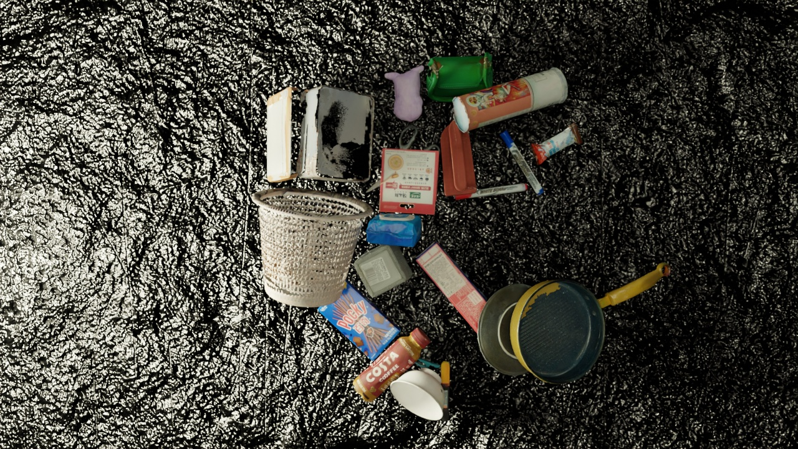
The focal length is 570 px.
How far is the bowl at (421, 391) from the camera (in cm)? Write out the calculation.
Opposite edges: (391, 392), (444, 392)
Physical span ≈ 10.7 cm
Span in the image = 444 − 391 = 53 px
Distance = focal length × physical span ÷ span in the image = 570 × 10.7 ÷ 53 = 115.1 cm
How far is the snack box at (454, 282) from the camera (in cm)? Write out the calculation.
Opposite edges: (424, 249), (480, 315)
Physical span ≈ 17.2 cm
Span in the image = √((480 − 424)² + (315 − 249)²) = 87 px
Distance = focal length × physical span ÷ span in the image = 570 × 17.2 ÷ 87 = 112.7 cm
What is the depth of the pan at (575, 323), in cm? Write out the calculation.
Opposite edges: (659, 263), (559, 383)
Physical span ≈ 30.3 cm
Span in the image = √((659 − 559)² + (383 − 263)²) = 156 px
Distance = focal length × physical span ÷ span in the image = 570 × 30.3 ÷ 156 = 110.7 cm
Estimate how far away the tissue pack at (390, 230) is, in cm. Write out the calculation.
Opposite edges: (366, 228), (421, 232)
Physical span ≈ 10.7 cm
Span in the image = √((421 − 366)² + (232 − 228)²) = 55 px
Distance = focal length × physical span ÷ span in the image = 570 × 10.7 ÷ 55 = 110.9 cm
